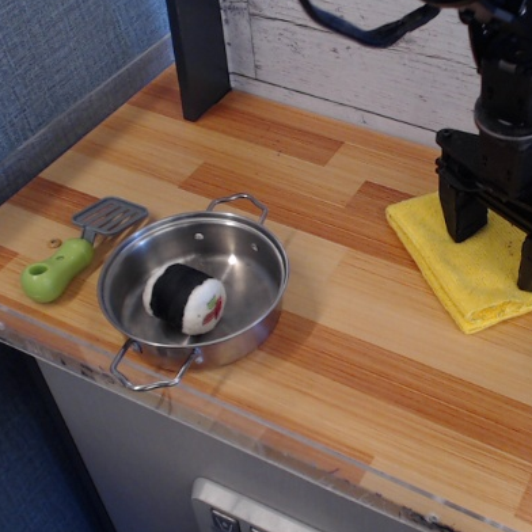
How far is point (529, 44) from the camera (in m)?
0.33
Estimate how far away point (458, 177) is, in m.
0.45
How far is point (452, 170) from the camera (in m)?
0.46
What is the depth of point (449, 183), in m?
0.45
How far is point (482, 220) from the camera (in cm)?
49.2
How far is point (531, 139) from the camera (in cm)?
38.6
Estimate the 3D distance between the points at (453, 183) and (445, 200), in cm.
1.4
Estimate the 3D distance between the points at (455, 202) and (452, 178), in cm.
1.4
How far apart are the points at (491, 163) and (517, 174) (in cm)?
1.6
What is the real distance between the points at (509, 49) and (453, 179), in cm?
9.8
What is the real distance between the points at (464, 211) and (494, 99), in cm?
9.8
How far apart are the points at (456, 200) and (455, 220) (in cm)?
1.6
